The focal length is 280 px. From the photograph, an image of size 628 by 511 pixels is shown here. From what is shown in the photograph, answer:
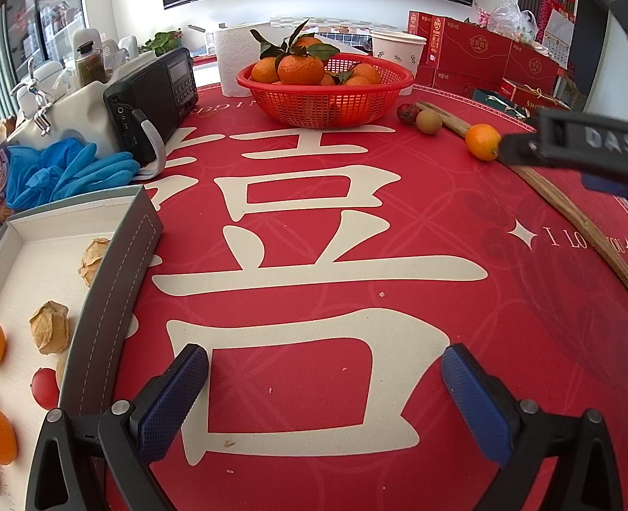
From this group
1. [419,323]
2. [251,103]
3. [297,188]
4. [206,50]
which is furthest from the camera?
[206,50]

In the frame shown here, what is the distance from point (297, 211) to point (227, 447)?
13.3 cm

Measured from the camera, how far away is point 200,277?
14.0 centimetres

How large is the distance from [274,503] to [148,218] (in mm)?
157

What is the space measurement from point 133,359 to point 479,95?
55.63 inches

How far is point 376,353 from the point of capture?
0.368 ft

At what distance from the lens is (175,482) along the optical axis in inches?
2.98

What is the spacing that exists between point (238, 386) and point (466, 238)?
0.15 meters

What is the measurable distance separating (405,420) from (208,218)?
0.16m

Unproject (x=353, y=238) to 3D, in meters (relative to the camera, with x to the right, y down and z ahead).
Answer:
(0.022, -0.010, 0.153)

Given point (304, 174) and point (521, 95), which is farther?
point (521, 95)

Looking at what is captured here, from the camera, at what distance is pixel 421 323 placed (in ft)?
0.39

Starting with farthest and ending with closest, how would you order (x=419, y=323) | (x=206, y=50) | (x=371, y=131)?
(x=206, y=50)
(x=371, y=131)
(x=419, y=323)

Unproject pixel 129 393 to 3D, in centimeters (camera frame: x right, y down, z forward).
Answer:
(-9.0, 6.4, 9.9)

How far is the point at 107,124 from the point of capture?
0.18m

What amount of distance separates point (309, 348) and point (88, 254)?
0.428 ft

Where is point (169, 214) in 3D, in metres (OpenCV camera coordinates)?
(-0.100, -0.029, 0.173)

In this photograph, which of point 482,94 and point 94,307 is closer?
point 94,307

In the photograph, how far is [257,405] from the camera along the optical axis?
100mm

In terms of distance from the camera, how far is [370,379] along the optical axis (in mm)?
105

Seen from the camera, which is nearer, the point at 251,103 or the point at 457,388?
the point at 457,388

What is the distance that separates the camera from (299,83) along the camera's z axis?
0.21 metres

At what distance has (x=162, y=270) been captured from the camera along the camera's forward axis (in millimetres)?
144
